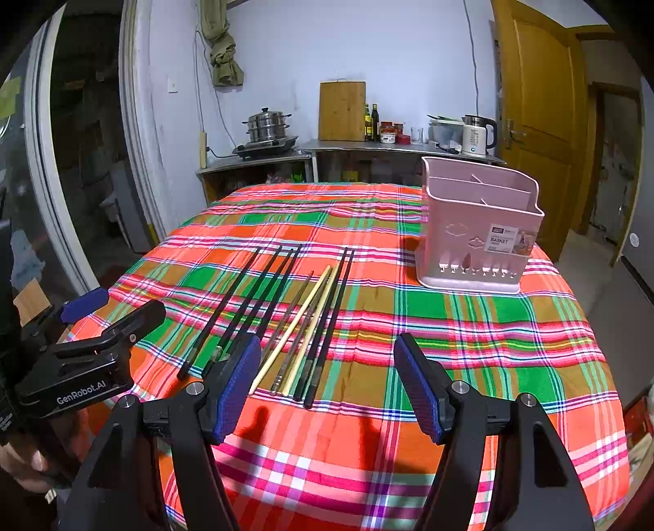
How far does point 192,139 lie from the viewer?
3.934 ft

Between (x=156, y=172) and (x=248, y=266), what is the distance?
119.4 cm

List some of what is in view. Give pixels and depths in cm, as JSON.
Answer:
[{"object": "pink divided utensil basket", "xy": [478, 233], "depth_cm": 22.9}]

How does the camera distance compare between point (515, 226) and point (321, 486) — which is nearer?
point (321, 486)

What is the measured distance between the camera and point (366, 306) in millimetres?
265

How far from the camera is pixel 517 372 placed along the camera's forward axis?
0.546 ft

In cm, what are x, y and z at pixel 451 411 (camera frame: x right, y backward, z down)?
(4.1, -6.4, 4.4)

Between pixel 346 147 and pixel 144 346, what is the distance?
129.5 cm

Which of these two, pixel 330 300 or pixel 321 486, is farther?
pixel 330 300

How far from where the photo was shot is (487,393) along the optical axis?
158 mm

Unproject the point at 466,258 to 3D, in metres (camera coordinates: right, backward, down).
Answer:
(0.160, -0.251, -0.018)

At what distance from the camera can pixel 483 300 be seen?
25.0 centimetres

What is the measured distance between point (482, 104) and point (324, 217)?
5.605 feet

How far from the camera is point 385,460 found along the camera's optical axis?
0.435 feet

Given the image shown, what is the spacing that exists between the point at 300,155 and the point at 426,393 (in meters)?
1.359

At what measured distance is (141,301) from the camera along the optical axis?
29.3 cm

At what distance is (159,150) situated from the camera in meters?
1.006

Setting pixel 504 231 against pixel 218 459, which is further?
pixel 504 231
